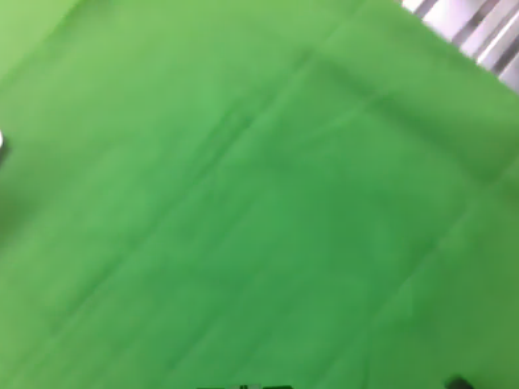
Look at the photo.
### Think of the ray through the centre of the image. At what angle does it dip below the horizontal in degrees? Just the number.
80

